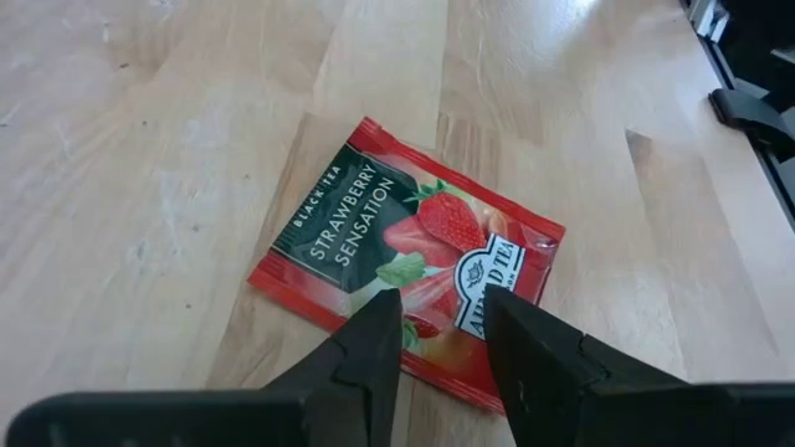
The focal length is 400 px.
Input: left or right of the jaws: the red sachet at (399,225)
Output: Easy: left.
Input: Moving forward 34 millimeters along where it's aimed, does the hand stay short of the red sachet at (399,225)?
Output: no
